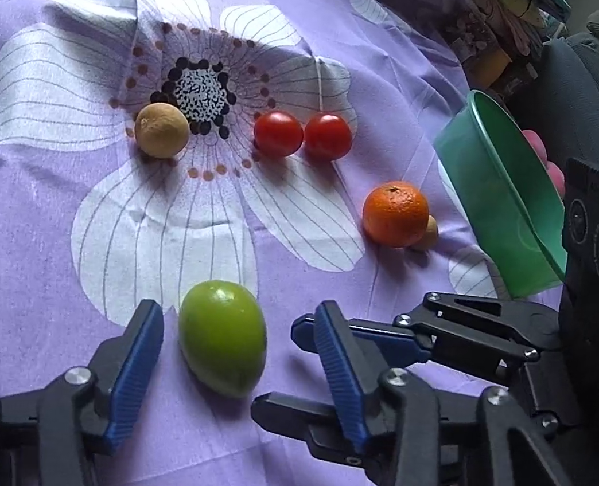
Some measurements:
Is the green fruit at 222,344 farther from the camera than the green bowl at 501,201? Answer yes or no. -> No
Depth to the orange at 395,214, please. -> 20.1 cm
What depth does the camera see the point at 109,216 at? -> 12.4 cm
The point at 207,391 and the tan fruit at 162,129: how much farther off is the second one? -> 2.6 cm
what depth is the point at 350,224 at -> 21.9 cm
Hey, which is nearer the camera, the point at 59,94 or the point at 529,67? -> The point at 59,94
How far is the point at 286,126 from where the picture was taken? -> 19.4 cm
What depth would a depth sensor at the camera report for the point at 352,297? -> 19.4 cm
